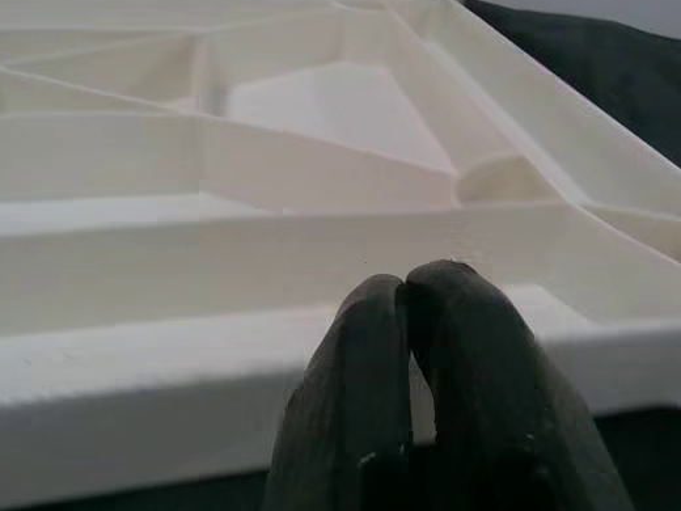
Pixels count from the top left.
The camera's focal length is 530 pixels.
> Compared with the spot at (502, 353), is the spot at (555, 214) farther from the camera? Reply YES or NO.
YES
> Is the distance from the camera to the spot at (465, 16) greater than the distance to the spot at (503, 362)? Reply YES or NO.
YES
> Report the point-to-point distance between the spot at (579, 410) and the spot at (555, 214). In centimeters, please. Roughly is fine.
9 cm
